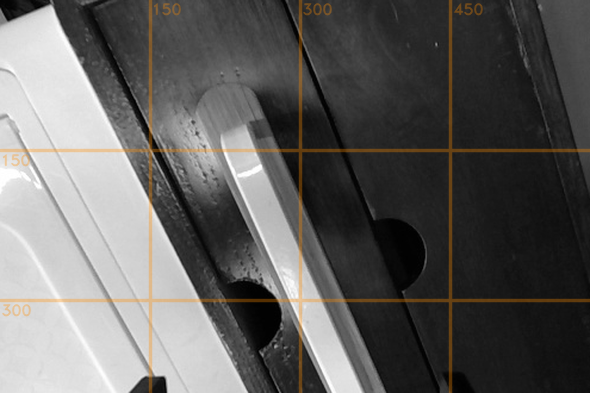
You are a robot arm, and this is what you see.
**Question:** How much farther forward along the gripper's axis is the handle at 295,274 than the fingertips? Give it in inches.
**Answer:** 1.7

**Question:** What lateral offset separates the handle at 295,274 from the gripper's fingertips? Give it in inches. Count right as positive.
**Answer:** -0.2

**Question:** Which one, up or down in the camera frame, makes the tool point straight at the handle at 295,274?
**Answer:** up

